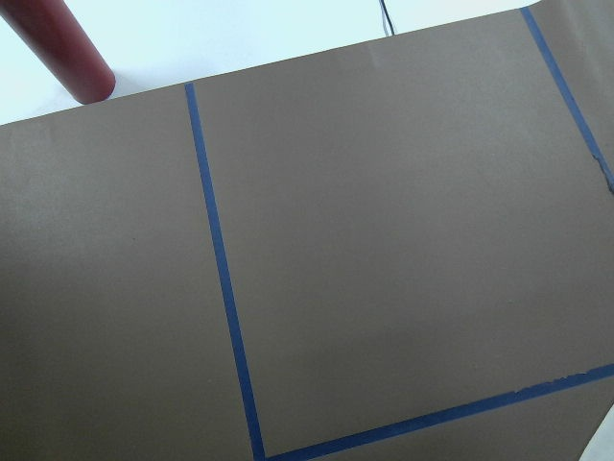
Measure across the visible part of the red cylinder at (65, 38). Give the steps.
True size ≈ 6.0 cm
Opposite edges: (41, 60), (80, 25)
Size in the image = sqrt((80 - 41)^2 + (60 - 25)^2) = 52 px
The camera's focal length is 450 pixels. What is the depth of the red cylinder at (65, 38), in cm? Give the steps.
Distance = focal length * true size / size in the image = 450 * 6.0 / 52 = 51.9 cm
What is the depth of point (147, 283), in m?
0.435
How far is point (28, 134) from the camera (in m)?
0.489
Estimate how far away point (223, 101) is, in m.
0.495
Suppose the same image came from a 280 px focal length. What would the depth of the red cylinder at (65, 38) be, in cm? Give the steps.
Distance = focal length * true size / size in the image = 280 * 6.0 / 52 = 32.3 cm
